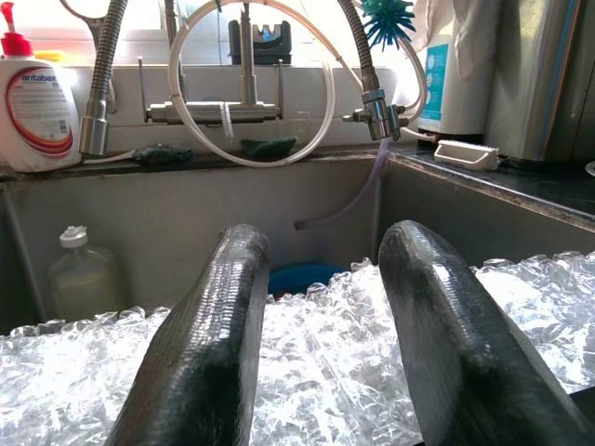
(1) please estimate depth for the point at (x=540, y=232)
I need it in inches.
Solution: Approx. 12.4 inches
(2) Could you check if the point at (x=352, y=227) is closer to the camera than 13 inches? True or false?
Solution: False
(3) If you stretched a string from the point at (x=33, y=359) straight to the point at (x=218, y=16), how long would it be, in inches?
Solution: Approx. 20.3 inches
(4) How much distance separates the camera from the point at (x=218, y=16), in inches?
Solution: Approx. 20.2 inches
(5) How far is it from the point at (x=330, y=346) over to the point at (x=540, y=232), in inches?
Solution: Approx. 11.1 inches
